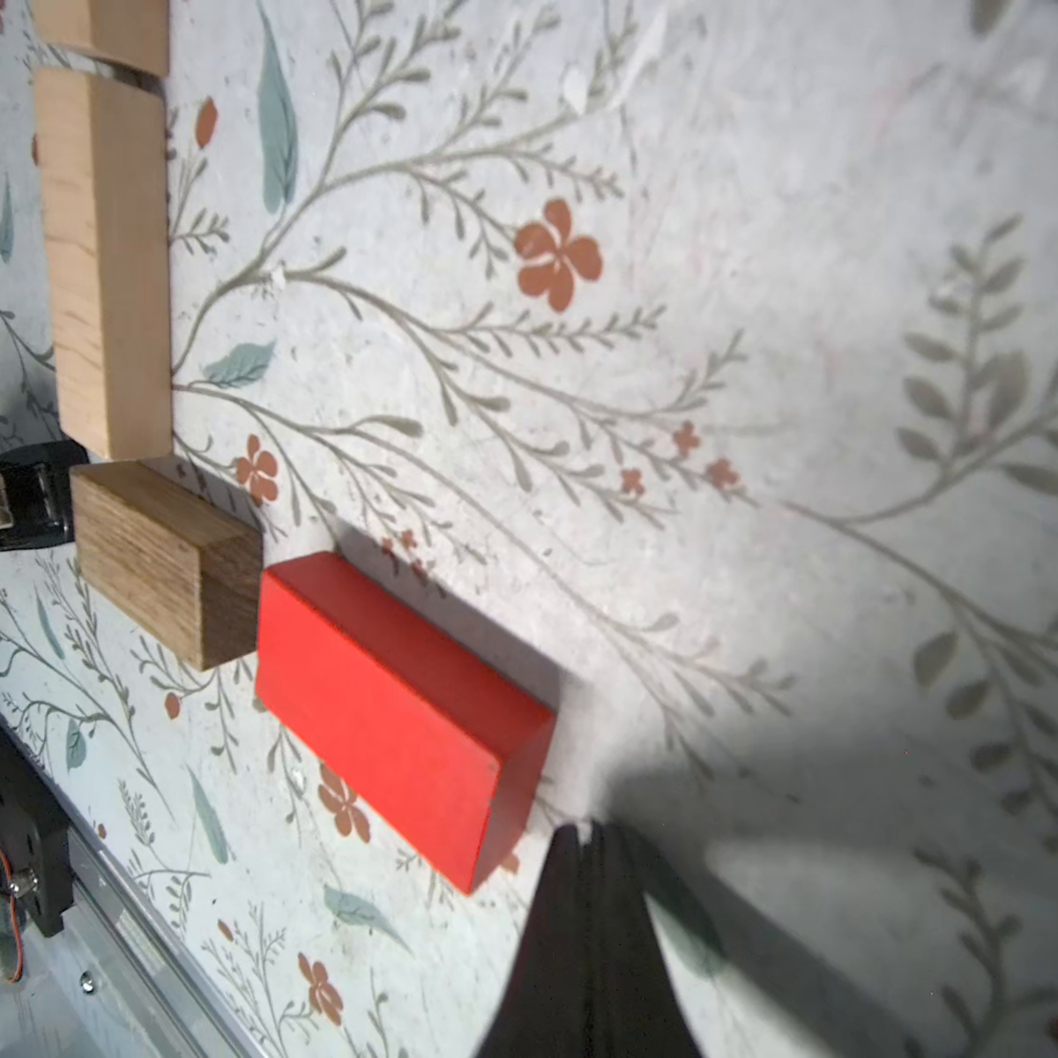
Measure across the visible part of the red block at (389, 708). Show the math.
Actual span ≈ 3.2 cm
Opposite edges: (332, 770), (454, 640)
Span in the image = √((454 - 332)² + (770 - 640)²) = 178 px
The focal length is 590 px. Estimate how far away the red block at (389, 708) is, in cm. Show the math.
Depth = focal length × actual span / span in the image = 590 × 3.2 / 178 = 10.6 cm
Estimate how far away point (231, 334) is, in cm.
13.1
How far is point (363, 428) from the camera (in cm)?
11.5
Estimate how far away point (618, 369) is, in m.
0.085
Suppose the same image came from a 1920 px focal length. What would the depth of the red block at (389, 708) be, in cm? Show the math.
Depth = focal length × actual span / span in the image = 1920 × 3.2 / 178 = 34.5 cm
